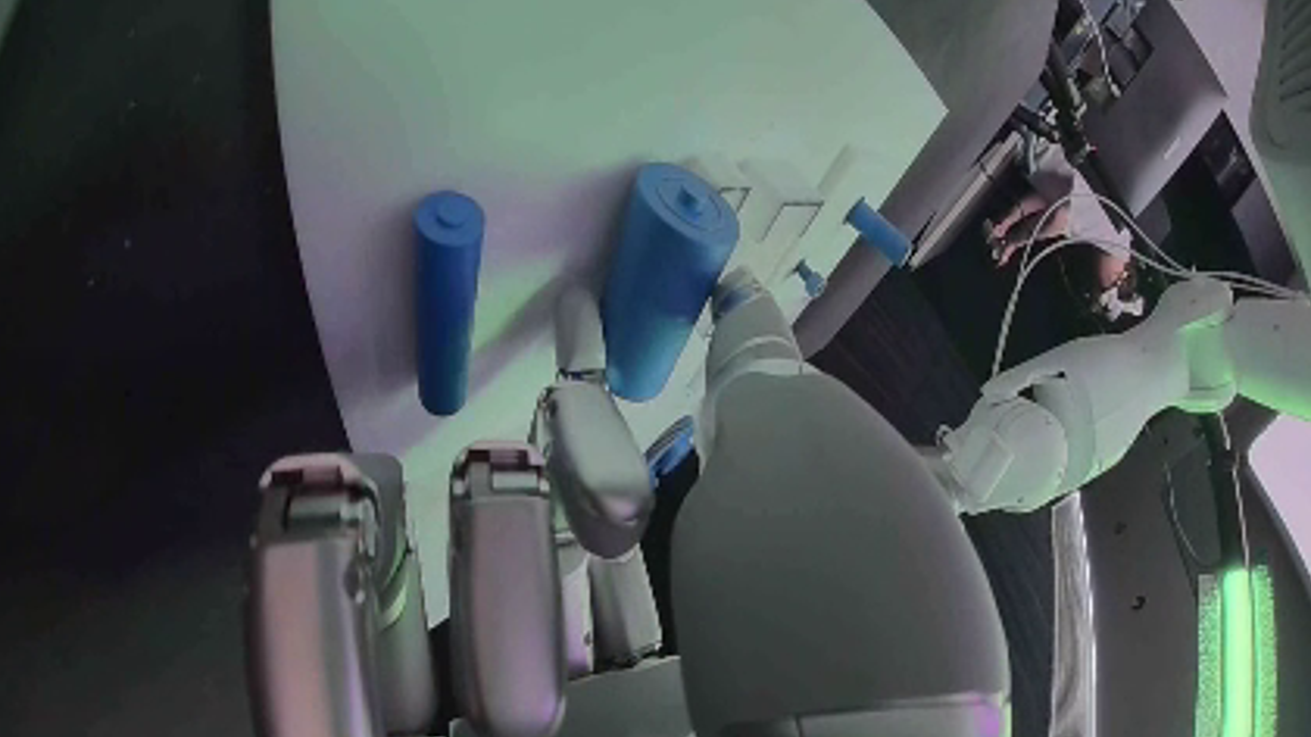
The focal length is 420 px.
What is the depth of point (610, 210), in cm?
11.8
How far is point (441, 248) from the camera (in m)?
0.070
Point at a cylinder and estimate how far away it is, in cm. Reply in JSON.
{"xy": [675, 242], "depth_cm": 10.3}
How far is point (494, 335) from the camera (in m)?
0.122
